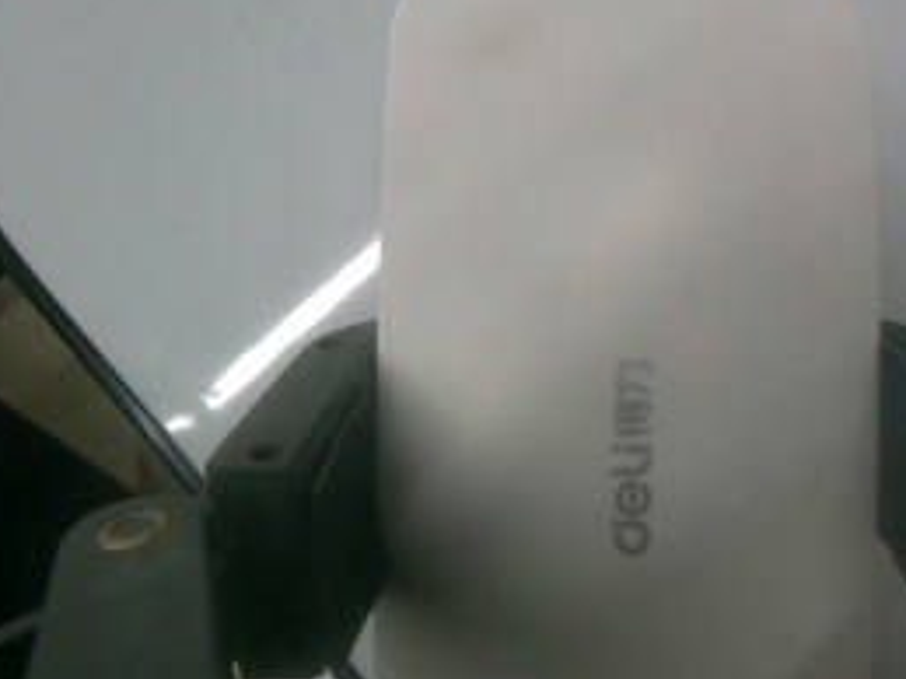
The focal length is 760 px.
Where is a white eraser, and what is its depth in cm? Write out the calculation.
Position in the image: (627, 281)
Edges: (383, 341), (872, 347)
Size in the image = sqrt((872 - 383)^2 + (347 - 341)^2) = 489 px
Actual size ≈ 5.9 cm
Distance from the camera = focal length * actual size / size in the image = 760 * 5.9 / 489 = 9.2 cm
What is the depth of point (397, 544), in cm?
9.0
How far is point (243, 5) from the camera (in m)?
0.12
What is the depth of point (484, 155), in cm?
9.2
